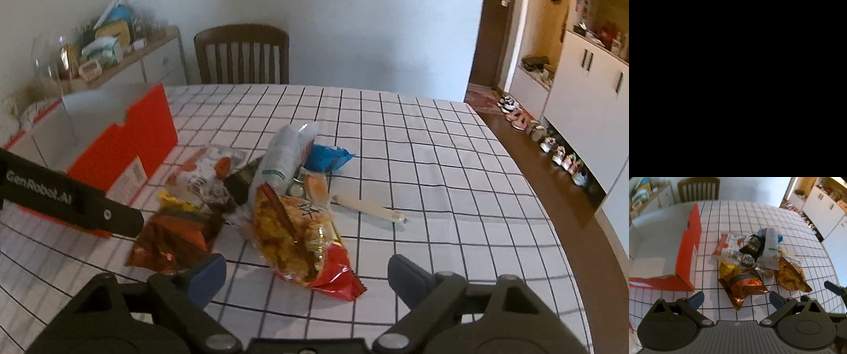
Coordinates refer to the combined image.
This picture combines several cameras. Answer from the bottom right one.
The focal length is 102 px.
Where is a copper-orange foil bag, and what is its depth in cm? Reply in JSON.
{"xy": [744, 286], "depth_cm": 18.5}
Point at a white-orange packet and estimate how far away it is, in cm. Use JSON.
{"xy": [728, 246], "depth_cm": 25.7}
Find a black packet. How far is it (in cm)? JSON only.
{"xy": [753, 246], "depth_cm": 27.1}
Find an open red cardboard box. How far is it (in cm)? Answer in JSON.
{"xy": [689, 242], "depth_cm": 18.7}
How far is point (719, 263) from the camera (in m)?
0.249
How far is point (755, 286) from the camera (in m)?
0.193
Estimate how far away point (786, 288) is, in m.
0.248
